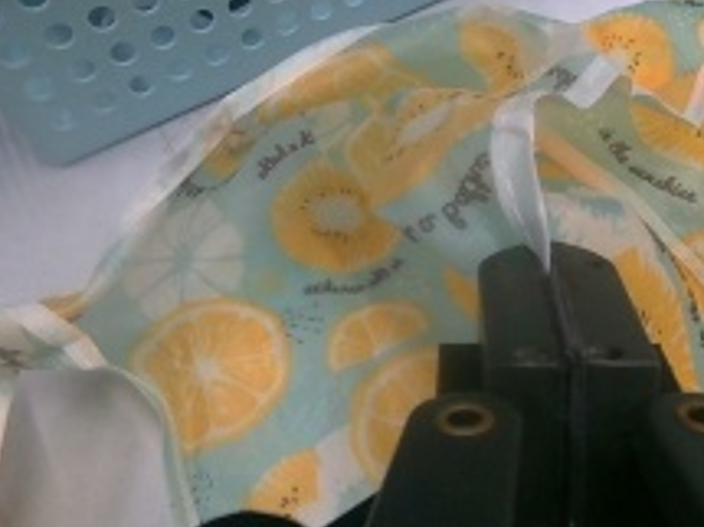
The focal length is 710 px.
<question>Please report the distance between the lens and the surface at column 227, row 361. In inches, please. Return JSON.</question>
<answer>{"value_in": 9.0}</answer>
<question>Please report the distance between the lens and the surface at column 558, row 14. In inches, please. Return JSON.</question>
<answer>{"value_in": 11.7}</answer>
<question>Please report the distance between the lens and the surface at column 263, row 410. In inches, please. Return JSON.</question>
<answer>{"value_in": 8.6}</answer>
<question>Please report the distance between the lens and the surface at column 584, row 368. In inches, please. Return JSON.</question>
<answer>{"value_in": 3.1}</answer>
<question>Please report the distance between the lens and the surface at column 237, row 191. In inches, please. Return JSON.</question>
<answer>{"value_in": 8.3}</answer>
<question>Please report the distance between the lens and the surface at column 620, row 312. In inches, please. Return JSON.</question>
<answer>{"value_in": 3.5}</answer>
